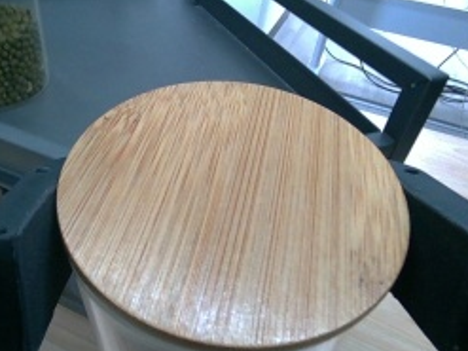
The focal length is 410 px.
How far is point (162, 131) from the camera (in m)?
0.09
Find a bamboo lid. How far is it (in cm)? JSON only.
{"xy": [234, 217], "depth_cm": 7.2}
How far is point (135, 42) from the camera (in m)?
0.29
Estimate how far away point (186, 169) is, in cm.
8.0
